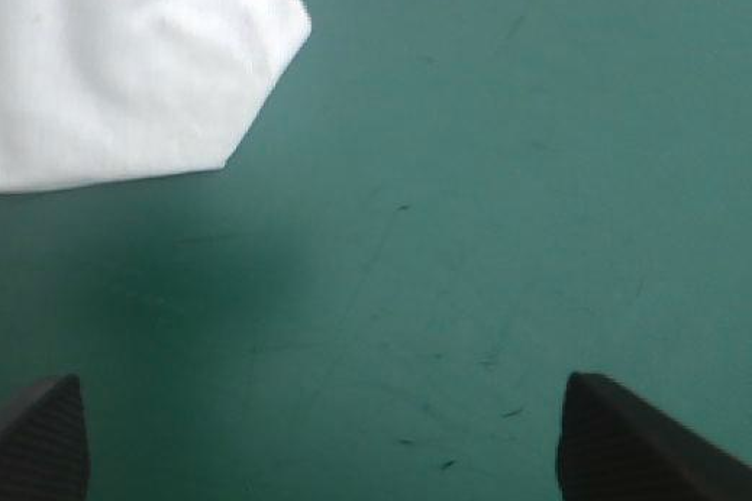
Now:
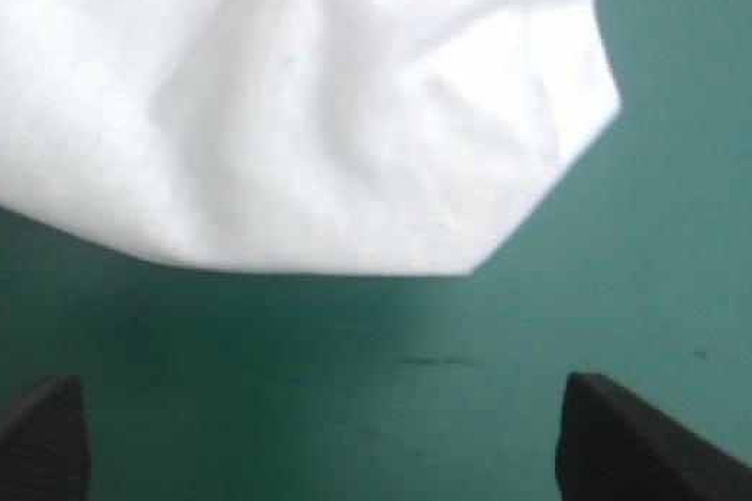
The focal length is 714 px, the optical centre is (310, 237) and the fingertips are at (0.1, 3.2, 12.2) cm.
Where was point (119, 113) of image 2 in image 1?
out of view
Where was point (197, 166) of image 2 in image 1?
out of view
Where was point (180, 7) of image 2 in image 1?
out of view
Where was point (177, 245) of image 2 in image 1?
out of view
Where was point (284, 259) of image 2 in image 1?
[65, 172]
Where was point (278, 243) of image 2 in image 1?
[58, 160]
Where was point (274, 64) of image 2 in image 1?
[27, 23]
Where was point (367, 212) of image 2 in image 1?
[127, 128]
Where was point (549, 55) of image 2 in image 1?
out of view
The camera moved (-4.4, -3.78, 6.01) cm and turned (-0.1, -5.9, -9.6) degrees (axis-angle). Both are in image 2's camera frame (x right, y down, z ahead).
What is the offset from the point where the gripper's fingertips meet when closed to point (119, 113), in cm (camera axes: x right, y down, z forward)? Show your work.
Match in image 1: out of view, so can't triangulate
Depth ≈ 17.4 cm
Right of the camera = (x - centre x) * depth / focal length = (119 - 310) * 17.4 / 714 = -4.7 cm
Down from the camera = (y - centre y) * depth / focal length = (113 - 237) * 17.4 / 714 = -3.0 cm
From the fingertips = (right, down, depth) - fingertips = (-4.7, -3.0, 17.4) - (0.1, 3.2, 12.2) = (-4.8, -6.2, 5.2) cm
Would the fingertips close on that exact spot? no
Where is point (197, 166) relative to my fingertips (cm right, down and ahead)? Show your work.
Match in image 1: out of view, so can't triangulate
Depth ≈ 17.7 cm
Right of the camera = (x - centre x) * depth / focal length = (197 - 310) * 17.7 / 714 = -2.8 cm
Down from the camera = (y - centre y) * depth / focal length = (166 - 237) * 17.7 / 714 = -1.8 cm
From the fingertips = (right, down, depth) - fingertips = (-2.8, -1.8, 17.7) - (0.1, 3.2, 12.2) = (-2.9, -5.0, 5.5) cm
Would the fingertips close on that exact spot? no
